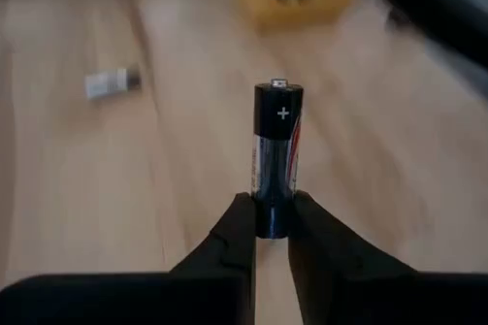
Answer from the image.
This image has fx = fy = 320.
Lengthwise, the battery at pixel column 278, row 96 comes in at around 0.048 meters.
The width across the battery at pixel column 278, row 96 works out to 0.013 meters.
